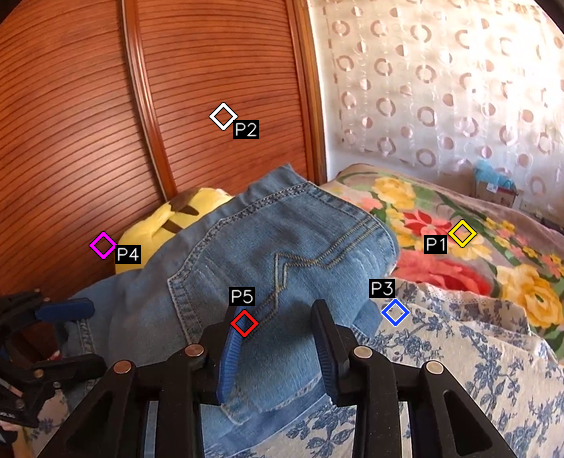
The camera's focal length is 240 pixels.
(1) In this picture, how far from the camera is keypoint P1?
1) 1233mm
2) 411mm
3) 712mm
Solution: 3
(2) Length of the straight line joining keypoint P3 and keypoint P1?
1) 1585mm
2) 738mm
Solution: 2
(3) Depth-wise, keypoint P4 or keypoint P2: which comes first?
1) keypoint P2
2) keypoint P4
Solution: 2
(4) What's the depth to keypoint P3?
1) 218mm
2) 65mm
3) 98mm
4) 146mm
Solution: 1
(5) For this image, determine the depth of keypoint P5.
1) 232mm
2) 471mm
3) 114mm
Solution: 3
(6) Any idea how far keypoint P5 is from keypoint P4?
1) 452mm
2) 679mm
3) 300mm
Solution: 2
